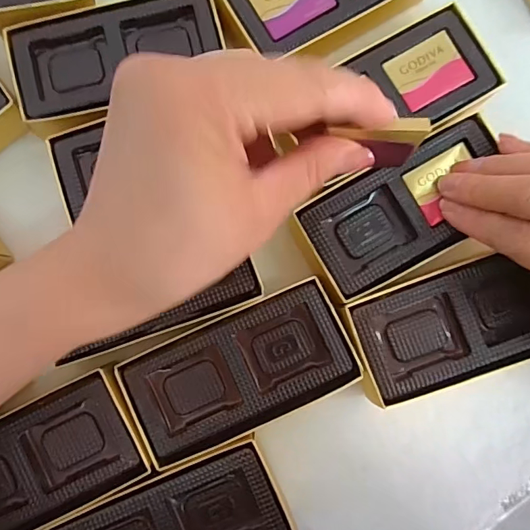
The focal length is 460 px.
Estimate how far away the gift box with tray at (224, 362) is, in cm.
24.8
